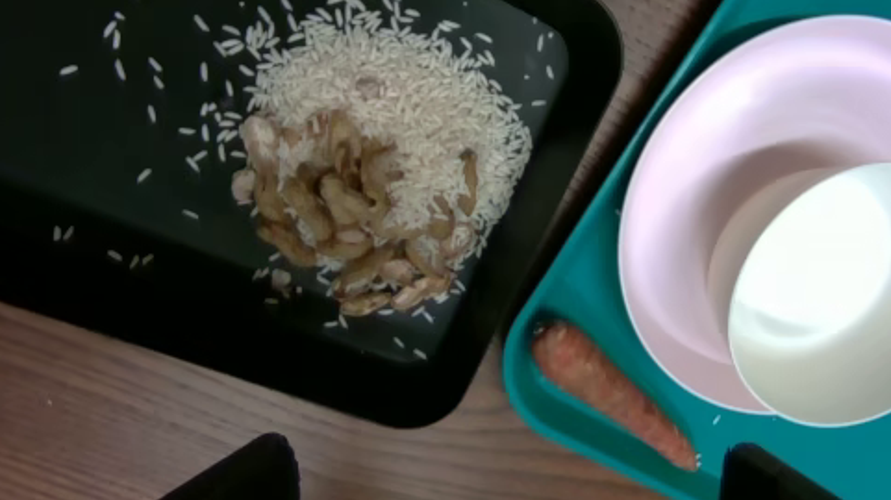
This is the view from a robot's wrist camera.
Operator: Suppose the image is mirrored so that its top and bottom trade places. Is the small bowl at pixel 856,300 then on the left or right side?
Robot: Right.
Operator: If the black tray at pixel 37,141 must leave the photo by the nearest side, which way does it travel, left or right?
Robot: Left.
Operator: Scanning this image left to right, as in English, would you reach the small bowl at pixel 856,300 before or after the centre?
Robot: After.
Operator: The pale plate at pixel 840,93 would end up on which side, right or left, if the picture were turned through 180°?
Robot: Left.
